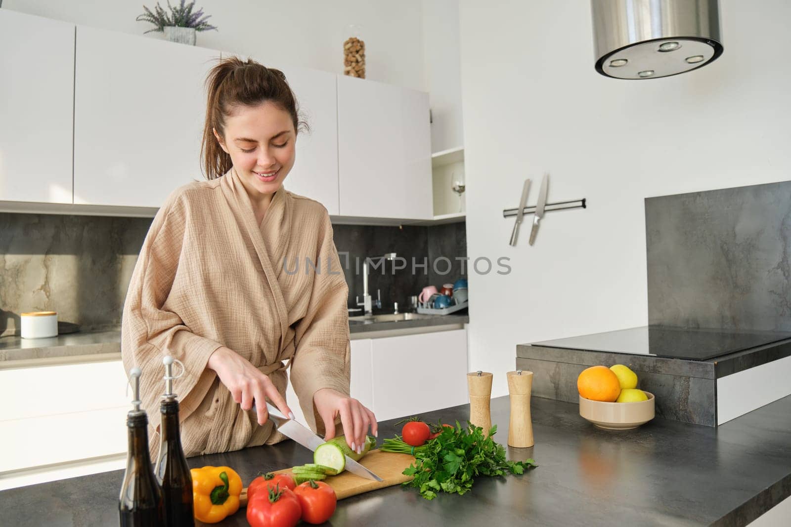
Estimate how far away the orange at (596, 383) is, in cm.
133.5
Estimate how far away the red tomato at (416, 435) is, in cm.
111.6
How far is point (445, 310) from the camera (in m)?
3.438
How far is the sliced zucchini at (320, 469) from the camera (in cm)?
95.6
